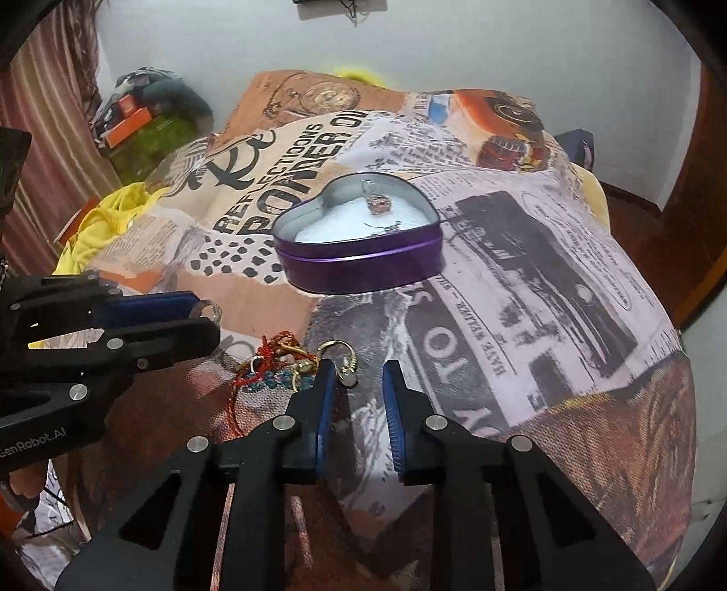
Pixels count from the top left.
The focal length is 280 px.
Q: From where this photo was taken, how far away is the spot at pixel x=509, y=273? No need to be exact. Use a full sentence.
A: Along the camera's viewing axis, the spot at pixel x=509, y=273 is 6 inches out.
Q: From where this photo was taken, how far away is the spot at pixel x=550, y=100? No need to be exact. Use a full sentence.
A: Along the camera's viewing axis, the spot at pixel x=550, y=100 is 34 inches out.
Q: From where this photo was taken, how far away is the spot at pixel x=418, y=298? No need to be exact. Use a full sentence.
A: Along the camera's viewing axis, the spot at pixel x=418, y=298 is 6 inches out.
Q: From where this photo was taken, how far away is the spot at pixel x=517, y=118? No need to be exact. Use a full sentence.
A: Along the camera's viewing axis, the spot at pixel x=517, y=118 is 18 inches out.
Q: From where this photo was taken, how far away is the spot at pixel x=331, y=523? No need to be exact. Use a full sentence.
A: Along the camera's viewing axis, the spot at pixel x=331, y=523 is 3 inches out.
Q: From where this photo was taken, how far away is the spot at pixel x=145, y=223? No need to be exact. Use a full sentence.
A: Along the camera's viewing axis, the spot at pixel x=145, y=223 is 8 inches out.
